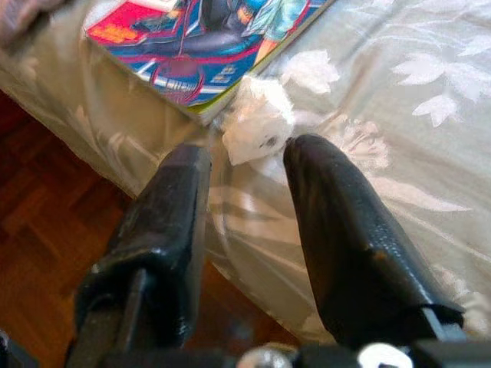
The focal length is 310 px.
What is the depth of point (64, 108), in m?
0.30
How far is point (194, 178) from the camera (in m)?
0.07
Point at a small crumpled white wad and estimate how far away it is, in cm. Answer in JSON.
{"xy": [257, 126], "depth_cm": 19.2}
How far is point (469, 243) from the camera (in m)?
0.19
